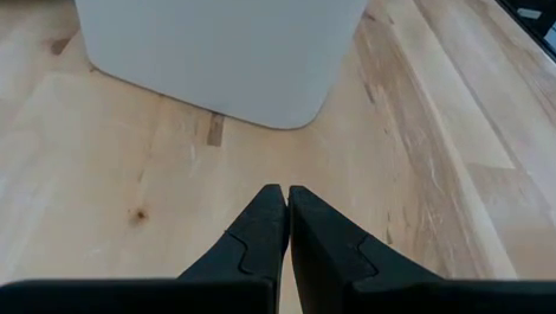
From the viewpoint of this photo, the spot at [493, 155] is 29.9 centimeters away.
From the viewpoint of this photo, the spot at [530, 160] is 30.5 centimeters away.
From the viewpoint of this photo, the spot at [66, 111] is 24.0 centimeters away.
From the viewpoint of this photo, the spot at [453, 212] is 25.2 centimeters away.
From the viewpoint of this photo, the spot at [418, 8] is 46.1 centimeters away.
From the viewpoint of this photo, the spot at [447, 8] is 47.9 centimeters away.
